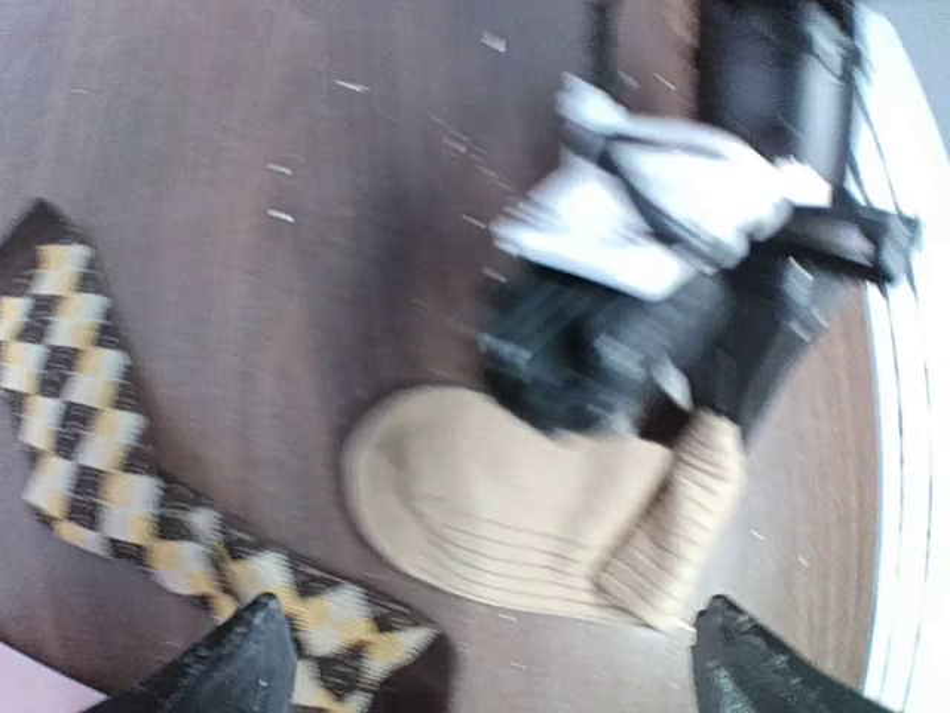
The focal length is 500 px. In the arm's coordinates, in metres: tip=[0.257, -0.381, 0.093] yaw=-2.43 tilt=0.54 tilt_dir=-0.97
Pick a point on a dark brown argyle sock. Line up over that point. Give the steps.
Dark brown argyle sock: pixel (371, 652)
Going straight down, the gripper lands at: (477, 541)
Gap right in the picture ≈ -0.040 m
Gap up in the picture ≈ -0.045 m
Picture right, in the arm's axes = (cos(yaw), sin(yaw)) = (cos(-2.43), sin(-2.43)) = (-0.757, -0.653)
Picture up, in the arm's axes = (-sin(yaw), cos(yaw)) = (0.653, -0.757)
Move = gap right × picture right + gap up × picture up = -0.040 × (-0.757, -0.653) + (-0.045) × (0.653, -0.757) = (0.001, 0.060) m
New position = tip + move = (0.257, -0.381) + (0.001, 0.060) = (0.258, -0.321) m
Distance to move = √(0.001² + 0.060²) = 0.060 m
Lined up to begin with (within 0.02 m)? 0.060 ≥ 0.02, so no
